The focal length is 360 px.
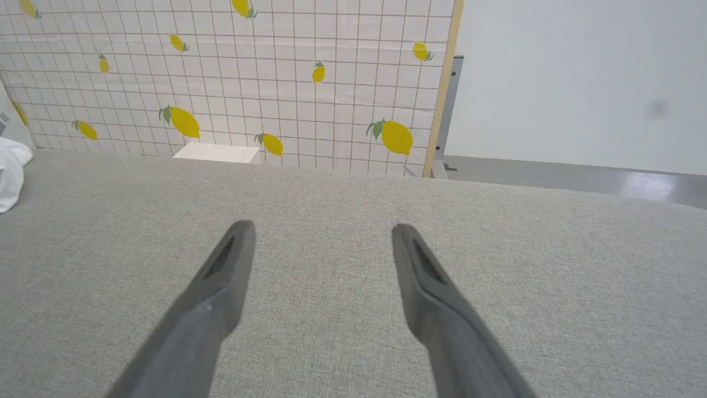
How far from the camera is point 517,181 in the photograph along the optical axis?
1.138 m

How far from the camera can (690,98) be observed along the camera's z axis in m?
1.000

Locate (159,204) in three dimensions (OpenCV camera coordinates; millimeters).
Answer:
(-203, 6, 354)

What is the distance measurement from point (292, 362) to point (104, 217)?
251 mm

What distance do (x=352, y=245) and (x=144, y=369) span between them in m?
0.265

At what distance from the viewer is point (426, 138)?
3.036ft

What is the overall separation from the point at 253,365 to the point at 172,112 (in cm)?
92.1

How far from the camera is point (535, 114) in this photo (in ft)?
3.471

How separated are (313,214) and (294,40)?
614 mm

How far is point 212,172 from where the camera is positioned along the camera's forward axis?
424 millimetres

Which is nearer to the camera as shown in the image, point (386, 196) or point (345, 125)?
point (386, 196)

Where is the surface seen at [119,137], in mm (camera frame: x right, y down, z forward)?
(-711, -189, 1005)

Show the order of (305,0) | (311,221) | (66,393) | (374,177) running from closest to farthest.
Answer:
(66,393), (311,221), (374,177), (305,0)

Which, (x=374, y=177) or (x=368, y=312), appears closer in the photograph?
(x=368, y=312)

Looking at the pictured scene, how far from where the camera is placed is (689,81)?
0.977 m

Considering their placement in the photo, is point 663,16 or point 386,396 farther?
point 663,16

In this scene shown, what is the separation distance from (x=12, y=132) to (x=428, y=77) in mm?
1287

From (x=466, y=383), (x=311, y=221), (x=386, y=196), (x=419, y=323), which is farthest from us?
(x=386, y=196)

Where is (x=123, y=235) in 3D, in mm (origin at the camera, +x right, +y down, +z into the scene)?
(-212, 34, 306)

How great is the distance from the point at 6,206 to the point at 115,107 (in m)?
0.756

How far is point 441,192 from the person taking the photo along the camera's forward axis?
418 millimetres

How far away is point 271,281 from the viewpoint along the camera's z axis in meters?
0.274

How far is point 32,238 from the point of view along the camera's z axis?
296mm
